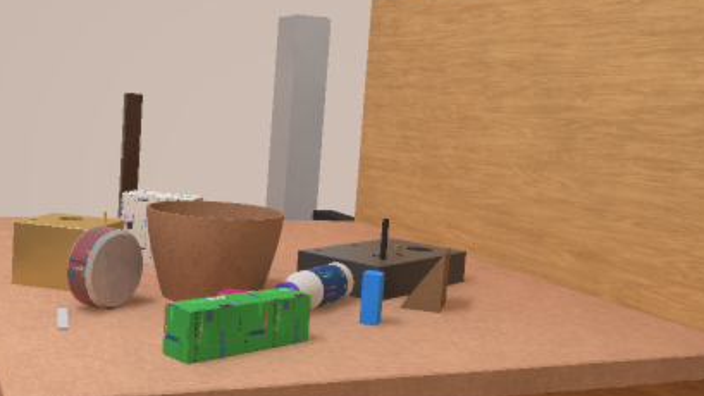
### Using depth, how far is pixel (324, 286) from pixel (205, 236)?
15cm

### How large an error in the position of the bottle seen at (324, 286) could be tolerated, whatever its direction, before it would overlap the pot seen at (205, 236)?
3cm

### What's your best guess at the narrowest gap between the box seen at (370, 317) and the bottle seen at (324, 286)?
5cm

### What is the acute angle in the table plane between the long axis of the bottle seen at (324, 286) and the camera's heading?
26°

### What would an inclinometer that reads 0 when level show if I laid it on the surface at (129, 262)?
90°

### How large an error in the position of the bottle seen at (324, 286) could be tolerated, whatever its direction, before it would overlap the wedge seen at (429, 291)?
6cm

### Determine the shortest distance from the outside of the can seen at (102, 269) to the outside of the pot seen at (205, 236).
2cm

